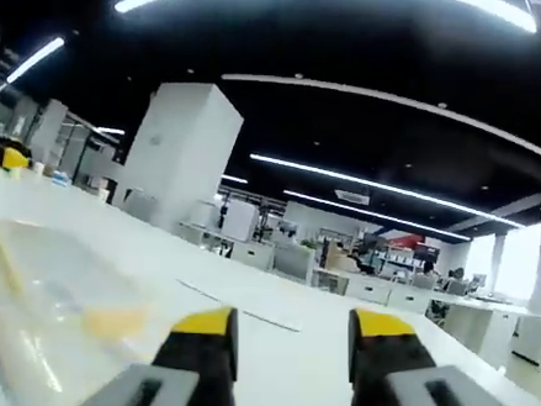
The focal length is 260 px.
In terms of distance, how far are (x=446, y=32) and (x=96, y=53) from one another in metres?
4.807

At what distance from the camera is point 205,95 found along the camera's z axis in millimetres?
3190

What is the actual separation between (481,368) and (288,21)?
2763 millimetres

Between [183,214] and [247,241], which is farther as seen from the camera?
[183,214]

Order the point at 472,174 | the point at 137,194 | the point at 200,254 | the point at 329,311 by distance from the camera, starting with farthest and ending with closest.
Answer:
the point at 472,174, the point at 137,194, the point at 200,254, the point at 329,311

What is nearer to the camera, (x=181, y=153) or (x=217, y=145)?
(x=181, y=153)

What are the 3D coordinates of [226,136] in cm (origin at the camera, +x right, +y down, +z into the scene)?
(-68.7, -101.0, 383.5)

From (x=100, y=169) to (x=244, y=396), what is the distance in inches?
225.33

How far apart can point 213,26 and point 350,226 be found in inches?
158.18

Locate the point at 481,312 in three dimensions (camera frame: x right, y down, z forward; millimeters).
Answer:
(2258, 1233, 1934)

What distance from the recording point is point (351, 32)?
1.957m

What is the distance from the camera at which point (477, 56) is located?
4.903 ft

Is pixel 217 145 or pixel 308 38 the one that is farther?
pixel 217 145

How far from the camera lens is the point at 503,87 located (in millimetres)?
1599

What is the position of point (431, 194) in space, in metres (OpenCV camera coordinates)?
(3.108, -0.157, 4.317)

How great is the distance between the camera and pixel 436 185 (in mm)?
4016

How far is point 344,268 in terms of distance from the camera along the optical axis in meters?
2.803

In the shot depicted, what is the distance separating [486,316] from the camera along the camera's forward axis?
5.902 feet

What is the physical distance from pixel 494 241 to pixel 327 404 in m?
6.135

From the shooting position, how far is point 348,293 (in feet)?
7.229

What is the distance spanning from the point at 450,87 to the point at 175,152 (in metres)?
3.303

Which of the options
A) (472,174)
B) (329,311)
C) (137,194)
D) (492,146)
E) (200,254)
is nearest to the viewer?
(329,311)

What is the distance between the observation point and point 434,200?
13.928ft
